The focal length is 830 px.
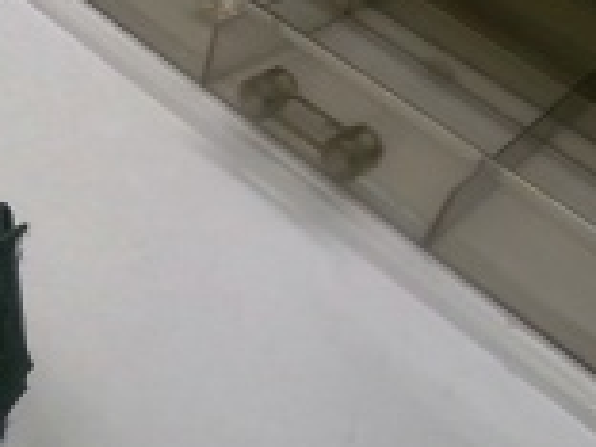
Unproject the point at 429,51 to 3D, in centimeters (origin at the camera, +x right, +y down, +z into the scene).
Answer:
(4.0, -5.3, 25.8)

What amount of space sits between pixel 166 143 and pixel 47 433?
0.270ft

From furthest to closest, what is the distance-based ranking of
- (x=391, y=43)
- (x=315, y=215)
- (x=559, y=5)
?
1. (x=559, y=5)
2. (x=391, y=43)
3. (x=315, y=215)

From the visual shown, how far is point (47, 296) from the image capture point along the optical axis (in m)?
0.15

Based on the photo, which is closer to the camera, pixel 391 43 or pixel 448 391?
pixel 448 391

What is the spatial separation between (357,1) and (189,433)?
0.17m

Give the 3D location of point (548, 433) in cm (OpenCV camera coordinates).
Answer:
(5.0, 4.2, 16.8)

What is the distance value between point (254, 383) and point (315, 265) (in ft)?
0.12

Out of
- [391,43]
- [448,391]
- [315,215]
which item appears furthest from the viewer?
[391,43]

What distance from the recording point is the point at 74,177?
0.18 metres

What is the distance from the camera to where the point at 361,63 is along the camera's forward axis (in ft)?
0.80

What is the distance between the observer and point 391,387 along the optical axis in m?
0.16

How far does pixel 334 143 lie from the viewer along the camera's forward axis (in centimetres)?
18.4

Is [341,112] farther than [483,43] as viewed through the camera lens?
No

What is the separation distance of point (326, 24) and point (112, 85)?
7.8 centimetres

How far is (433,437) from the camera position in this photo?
158mm

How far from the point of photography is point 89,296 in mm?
155

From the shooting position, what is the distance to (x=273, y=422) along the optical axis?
0.486 feet

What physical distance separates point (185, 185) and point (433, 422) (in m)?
0.07

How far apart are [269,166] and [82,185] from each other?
0.153ft

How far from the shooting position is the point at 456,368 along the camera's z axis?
0.17 metres

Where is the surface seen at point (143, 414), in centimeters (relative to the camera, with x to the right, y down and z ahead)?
(-2.7, 3.3, 14.1)
